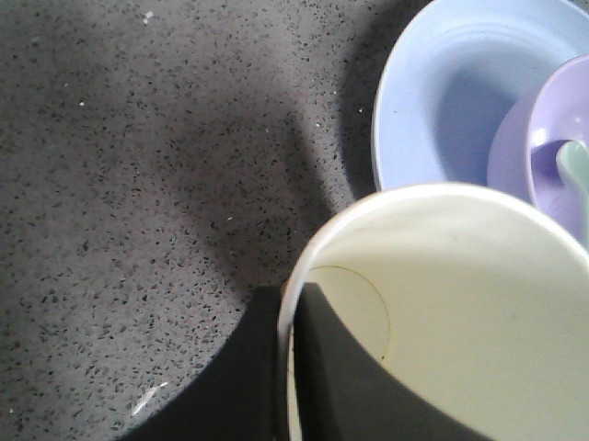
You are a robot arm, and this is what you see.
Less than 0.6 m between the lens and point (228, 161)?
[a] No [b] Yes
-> b
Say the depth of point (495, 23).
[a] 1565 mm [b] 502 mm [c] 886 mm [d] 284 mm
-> d
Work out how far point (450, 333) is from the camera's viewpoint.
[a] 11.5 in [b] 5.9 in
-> b
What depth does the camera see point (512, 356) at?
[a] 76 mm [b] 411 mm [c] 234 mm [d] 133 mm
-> d
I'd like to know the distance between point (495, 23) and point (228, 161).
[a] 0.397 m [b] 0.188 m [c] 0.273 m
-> b
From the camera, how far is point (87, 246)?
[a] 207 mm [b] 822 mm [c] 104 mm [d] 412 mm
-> a
